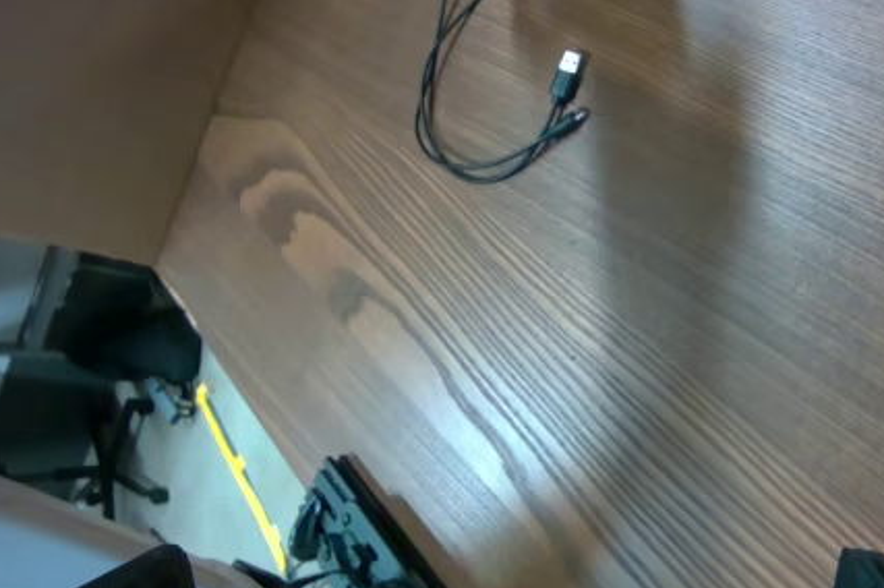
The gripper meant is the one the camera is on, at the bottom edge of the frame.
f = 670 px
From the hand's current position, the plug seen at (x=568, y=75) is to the right.
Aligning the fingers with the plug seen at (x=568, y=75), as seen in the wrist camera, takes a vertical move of 0.045 metres up.
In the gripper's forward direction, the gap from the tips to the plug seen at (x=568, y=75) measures 0.397 metres.
